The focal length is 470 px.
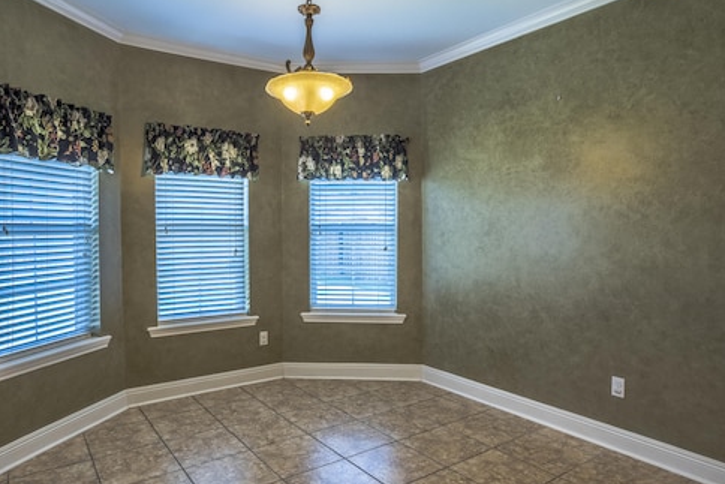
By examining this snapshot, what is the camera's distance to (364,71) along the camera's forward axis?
4.14 meters

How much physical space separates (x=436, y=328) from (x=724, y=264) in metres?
2.05

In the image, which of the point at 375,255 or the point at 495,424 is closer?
the point at 495,424

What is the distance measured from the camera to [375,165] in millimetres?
4066

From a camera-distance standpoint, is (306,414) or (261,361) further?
(261,361)

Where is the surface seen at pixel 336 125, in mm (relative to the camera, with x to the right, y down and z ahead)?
(-242, -1016, 4113)

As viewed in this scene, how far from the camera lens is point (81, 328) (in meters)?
3.10

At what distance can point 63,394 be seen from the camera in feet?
9.44

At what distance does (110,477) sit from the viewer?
2.44 meters

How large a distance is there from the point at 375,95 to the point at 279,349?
2.42m

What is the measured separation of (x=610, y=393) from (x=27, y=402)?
3.56m

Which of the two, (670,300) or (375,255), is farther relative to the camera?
(375,255)

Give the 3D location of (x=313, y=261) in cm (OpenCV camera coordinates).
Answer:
(-45, 18, 422)

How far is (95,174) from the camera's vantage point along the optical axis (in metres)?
3.19

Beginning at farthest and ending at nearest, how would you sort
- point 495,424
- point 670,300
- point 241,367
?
1. point 241,367
2. point 495,424
3. point 670,300

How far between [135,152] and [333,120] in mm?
1653

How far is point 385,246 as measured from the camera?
4.21 metres

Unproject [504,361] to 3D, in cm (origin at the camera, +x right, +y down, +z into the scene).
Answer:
(105, 91, 363)

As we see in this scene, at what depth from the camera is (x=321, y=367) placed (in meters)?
4.20

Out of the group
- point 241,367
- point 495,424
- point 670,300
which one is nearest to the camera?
point 670,300

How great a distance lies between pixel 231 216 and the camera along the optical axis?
391 centimetres

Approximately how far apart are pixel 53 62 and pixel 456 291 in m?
3.32

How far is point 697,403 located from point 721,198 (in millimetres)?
1107
